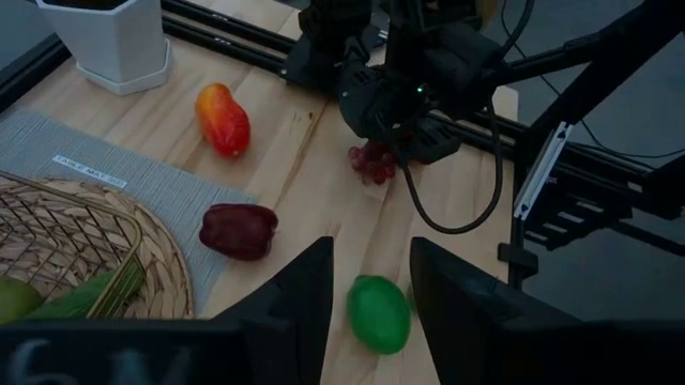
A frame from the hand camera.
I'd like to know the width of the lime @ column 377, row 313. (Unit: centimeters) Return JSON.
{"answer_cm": 7.0}

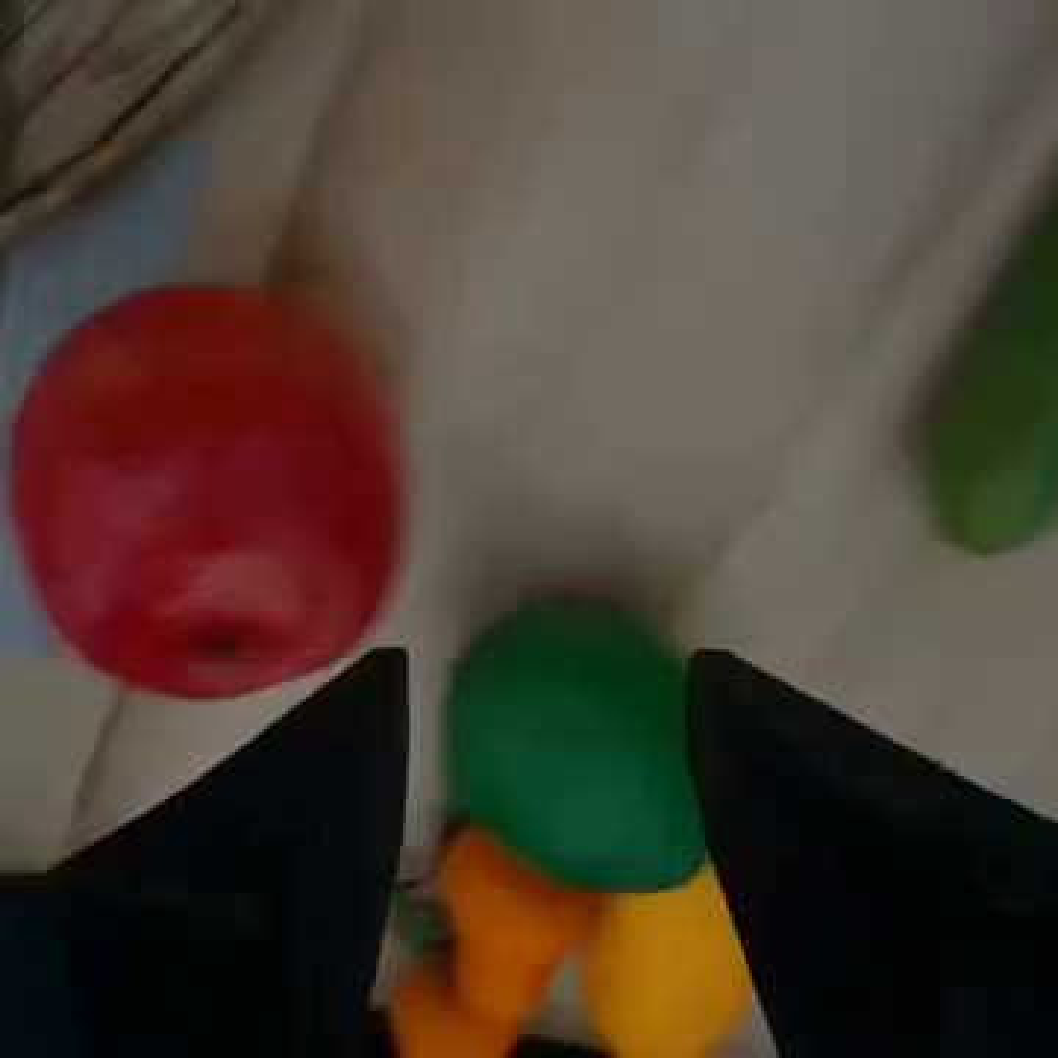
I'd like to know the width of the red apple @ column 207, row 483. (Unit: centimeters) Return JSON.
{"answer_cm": 7.2}

